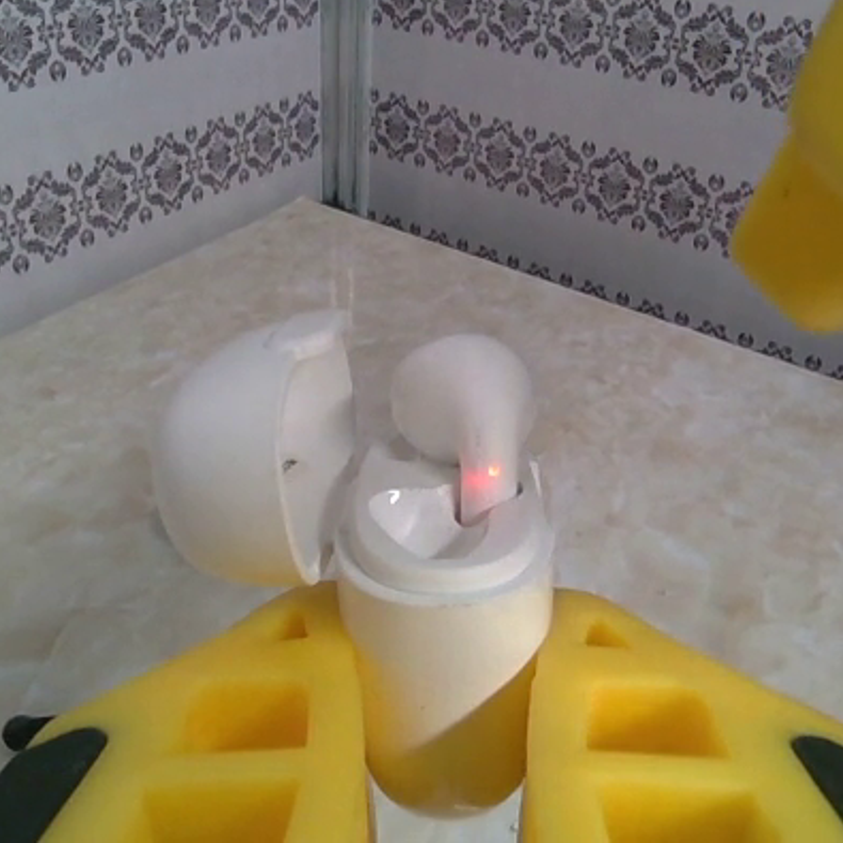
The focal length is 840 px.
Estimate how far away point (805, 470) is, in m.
0.55
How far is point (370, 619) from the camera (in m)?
0.07
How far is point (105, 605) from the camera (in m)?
0.42
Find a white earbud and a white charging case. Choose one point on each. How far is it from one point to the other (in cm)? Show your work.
White earbud: at (466, 402), depth ≈ 8.5 cm
White charging case: at (436, 639), depth ≈ 7.1 cm
Offset in the image plane ≈ 1.9 cm
Depth offset = 8.5 - 7.1 = 1.4 cm
Straight-line distance = √(offset in the image plane² + depth offset²) = √(1.9² + 1.4²) = 2.4 cm
